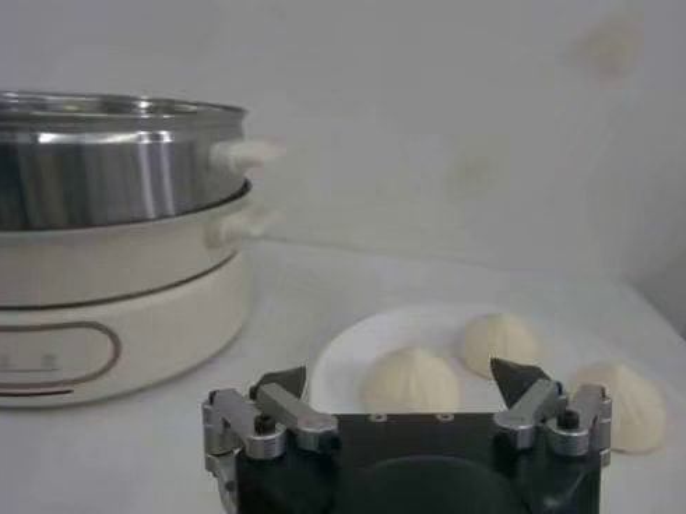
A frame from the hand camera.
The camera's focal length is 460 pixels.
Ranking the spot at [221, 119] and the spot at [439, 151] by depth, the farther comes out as the spot at [439, 151].
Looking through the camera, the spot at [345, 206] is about 73 cm away.
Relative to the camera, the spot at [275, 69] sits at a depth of 70 cm.
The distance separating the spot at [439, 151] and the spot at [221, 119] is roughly 38 cm.
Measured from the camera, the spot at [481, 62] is 62 cm away.
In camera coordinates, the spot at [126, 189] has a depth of 33 cm.
